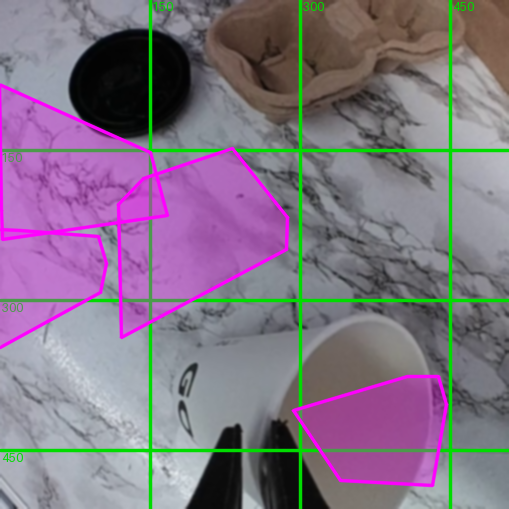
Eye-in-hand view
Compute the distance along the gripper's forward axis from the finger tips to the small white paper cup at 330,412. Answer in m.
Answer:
Close to 0.049 m.
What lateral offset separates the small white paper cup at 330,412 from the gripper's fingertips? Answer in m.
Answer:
For the small white paper cup at 330,412: 0.036 m to the right.
